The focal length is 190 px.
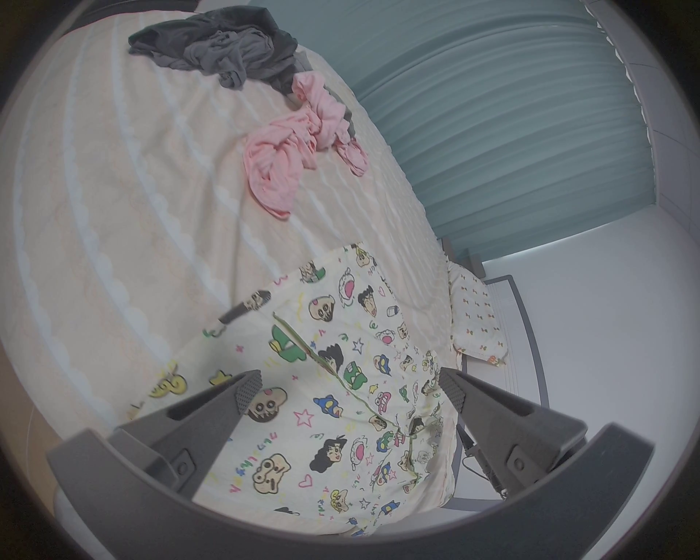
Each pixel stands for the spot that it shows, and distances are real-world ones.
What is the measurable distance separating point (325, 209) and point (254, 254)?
0.174 meters

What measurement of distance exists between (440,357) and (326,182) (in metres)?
0.676

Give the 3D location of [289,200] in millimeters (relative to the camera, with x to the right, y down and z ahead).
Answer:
(-88, -118, 262)

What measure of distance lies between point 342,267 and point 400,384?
0.283 meters

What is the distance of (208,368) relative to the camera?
13.3 cm

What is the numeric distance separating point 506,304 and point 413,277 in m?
1.010

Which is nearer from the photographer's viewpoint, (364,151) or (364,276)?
(364,276)

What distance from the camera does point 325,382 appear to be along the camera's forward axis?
0.697 ft

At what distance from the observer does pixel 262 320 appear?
0.176 m

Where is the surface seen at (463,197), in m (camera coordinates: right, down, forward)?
(0.881, -0.639, 1.246)

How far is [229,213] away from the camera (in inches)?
7.50

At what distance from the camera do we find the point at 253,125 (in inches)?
9.51

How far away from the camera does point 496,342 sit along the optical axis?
83.8 cm

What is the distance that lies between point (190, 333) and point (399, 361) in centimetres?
37.9

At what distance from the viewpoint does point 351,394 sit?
0.794 ft

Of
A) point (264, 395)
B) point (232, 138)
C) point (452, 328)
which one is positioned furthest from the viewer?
point (452, 328)

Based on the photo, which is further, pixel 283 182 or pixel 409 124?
pixel 409 124

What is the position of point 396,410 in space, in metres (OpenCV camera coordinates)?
(0.098, 0.269, 0.335)

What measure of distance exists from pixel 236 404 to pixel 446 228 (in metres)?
1.789

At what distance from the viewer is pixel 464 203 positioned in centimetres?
127.4

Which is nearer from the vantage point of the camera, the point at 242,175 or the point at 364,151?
the point at 242,175

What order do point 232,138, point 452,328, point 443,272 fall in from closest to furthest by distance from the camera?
point 232,138, point 452,328, point 443,272

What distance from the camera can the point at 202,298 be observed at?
5.95 inches
